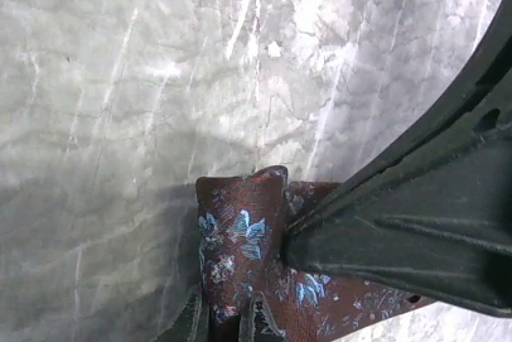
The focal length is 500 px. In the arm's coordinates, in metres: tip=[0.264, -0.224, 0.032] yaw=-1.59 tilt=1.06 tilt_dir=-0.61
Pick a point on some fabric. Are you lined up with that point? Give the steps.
Fabric: pixel (246, 213)
Spot straight below the gripper: (190, 291)
Offset right in the image ≈ -0.004 m
Offset up in the image ≈ 0.027 m
Image right, in the arm's axes = (cos(yaw), sin(yaw)) = (cos(-1.59), sin(-1.59)) = (-0.019, -1.000)
Image up, in the arm's axes = (-sin(yaw), cos(yaw)) = (1.000, -0.019)
Move = offset right × image right + offset up × image up = -0.004 × (-0.019, -1.000) + 0.027 × (1.000, -0.019) = (0.027, 0.003) m
Goal = tip + move = (0.264, -0.224) + (0.027, 0.003) = (0.291, -0.221) m
Distance to move = √(0.027² + 0.003²) = 0.027 m
Lined up (within 0.02 m)? 0.027 ≥ 0.02, so no
